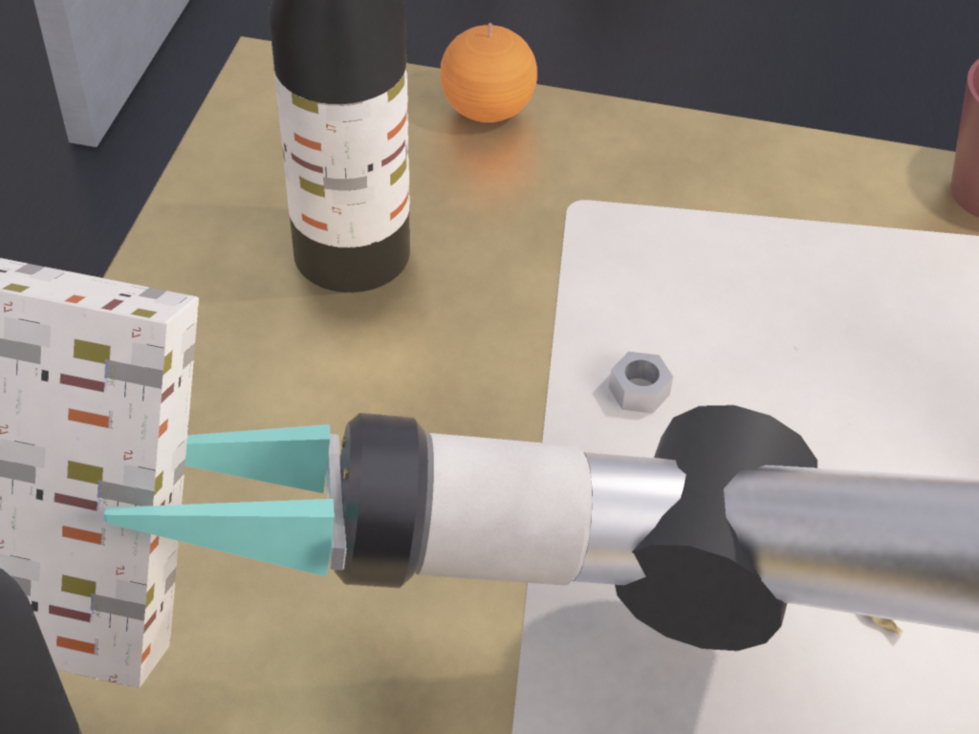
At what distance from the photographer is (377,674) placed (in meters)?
0.73

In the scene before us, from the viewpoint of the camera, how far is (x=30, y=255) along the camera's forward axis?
1935mm

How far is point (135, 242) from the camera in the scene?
93.7cm

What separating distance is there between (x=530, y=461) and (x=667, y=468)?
0.220 ft

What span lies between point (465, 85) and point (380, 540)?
0.45 m

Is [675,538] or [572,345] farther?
[572,345]

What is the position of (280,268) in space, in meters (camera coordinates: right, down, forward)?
(-0.134, -0.064, 0.925)

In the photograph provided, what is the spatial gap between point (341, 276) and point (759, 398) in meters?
0.27

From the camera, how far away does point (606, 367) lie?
875 millimetres

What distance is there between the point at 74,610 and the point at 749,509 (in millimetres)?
302

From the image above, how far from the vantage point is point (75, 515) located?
0.62 meters

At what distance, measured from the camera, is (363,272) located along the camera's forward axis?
901 mm

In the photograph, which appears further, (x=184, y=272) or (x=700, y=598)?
(x=184, y=272)

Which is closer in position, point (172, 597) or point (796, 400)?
point (172, 597)

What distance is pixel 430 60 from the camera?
7.357 feet

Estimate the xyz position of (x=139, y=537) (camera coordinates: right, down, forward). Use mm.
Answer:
(-151, 73, 618)

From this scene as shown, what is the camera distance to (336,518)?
2.049 ft
